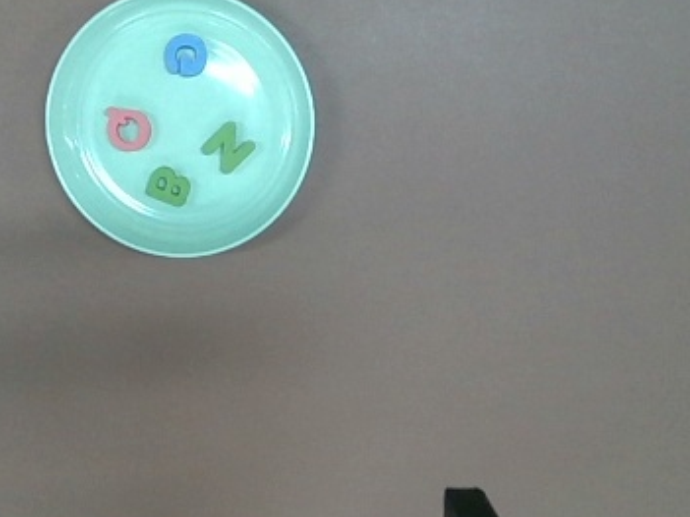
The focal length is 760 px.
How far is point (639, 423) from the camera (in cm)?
61.6
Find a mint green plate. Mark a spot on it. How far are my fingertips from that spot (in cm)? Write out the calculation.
Where the fingertips would meet: pixel (219, 504), depth ≈ 16.4 cm
Mint green plate: pixel (179, 101), depth ≈ 57.9 cm
Forward = object depth - fingertip depth = 57.9 - 16.4 = 41.5 cm
Right of the fingertips ≈ -5.8 cm
Down from the fingertips ≈ -15.5 cm
Straight-line distance = √(forward² + right² + down²) = √(41.5² + (-5.8)² + (-15.5)²) = 44.7 cm
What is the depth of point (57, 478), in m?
0.630
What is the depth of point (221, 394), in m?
0.617
